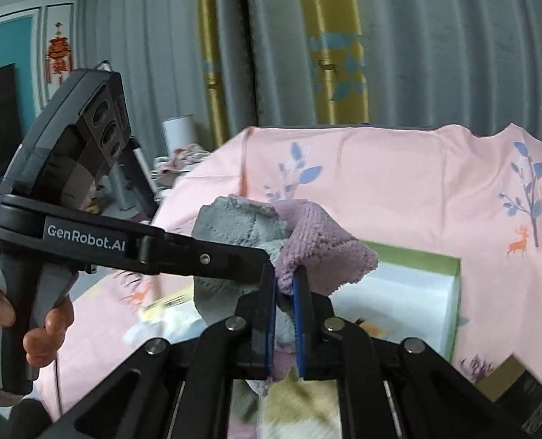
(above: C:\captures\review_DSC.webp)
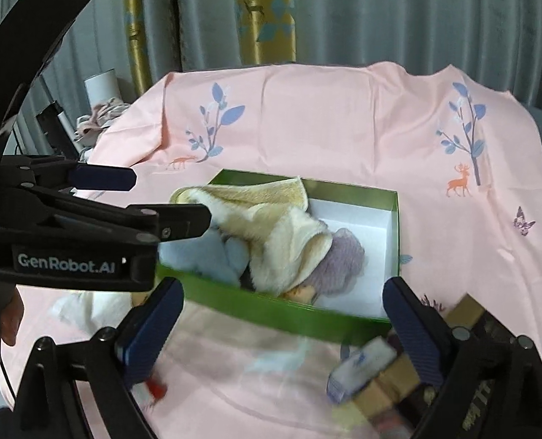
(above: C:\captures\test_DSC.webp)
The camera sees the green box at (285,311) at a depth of 23 cm.
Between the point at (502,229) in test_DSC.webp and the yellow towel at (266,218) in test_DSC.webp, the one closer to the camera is the yellow towel at (266,218) in test_DSC.webp.
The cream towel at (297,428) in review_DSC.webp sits 19 cm from the camera.
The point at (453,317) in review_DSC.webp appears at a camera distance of 23 cm.
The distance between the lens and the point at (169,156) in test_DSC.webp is 61 cm.
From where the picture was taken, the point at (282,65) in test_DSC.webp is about 54 cm away.
